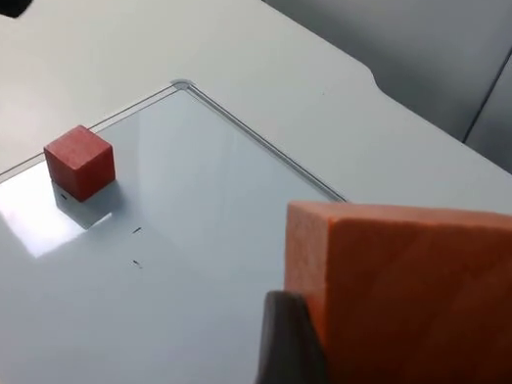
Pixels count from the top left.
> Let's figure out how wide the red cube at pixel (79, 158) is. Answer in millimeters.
That'd be about 73 millimeters.
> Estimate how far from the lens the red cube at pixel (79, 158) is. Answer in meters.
0.594 meters or so.
